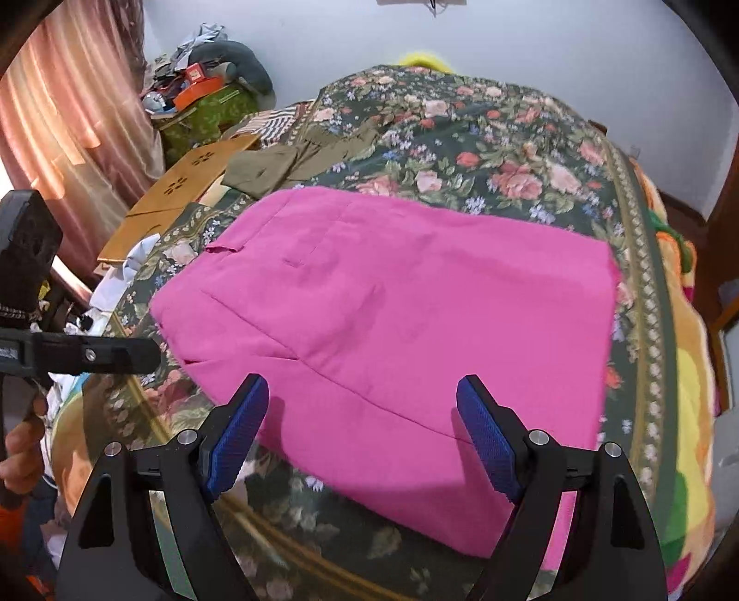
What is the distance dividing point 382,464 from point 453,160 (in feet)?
1.094

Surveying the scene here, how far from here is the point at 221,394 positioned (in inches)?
5.18

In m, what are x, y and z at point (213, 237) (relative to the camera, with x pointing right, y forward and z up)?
(-0.226, 0.388, 0.106)

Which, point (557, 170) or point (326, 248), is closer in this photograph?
point (326, 248)

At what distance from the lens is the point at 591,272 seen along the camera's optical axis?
17.9 cm

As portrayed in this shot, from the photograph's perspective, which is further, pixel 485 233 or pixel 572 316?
pixel 485 233

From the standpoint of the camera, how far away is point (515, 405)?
139mm

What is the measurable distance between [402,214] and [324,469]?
0.209m

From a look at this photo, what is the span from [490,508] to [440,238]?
0.639ft

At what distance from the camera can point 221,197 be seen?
0.432 m

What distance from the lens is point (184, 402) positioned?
13.3 cm

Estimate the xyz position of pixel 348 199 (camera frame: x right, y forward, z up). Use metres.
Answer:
(-0.012, 0.257, 0.100)

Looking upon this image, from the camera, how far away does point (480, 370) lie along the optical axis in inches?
6.04

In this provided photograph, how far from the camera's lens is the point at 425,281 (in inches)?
7.86

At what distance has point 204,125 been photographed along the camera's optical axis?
3.650ft

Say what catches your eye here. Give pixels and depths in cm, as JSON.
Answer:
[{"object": "pink pants", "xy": [392, 323], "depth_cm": 17.2}]

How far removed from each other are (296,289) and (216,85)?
164.6 centimetres

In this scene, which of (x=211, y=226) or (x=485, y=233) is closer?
(x=485, y=233)
